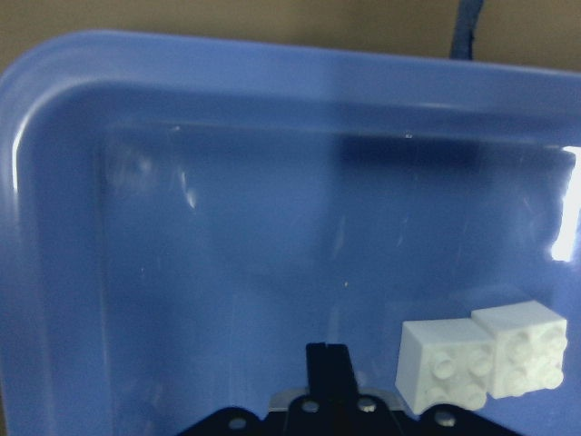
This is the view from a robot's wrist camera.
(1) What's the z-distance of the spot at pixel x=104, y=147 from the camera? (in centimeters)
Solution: About 14.3 centimeters from the camera.
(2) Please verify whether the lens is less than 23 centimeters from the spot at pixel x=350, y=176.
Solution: Yes.
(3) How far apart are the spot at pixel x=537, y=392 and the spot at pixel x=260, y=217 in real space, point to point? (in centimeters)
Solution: roughly 16.6 centimeters
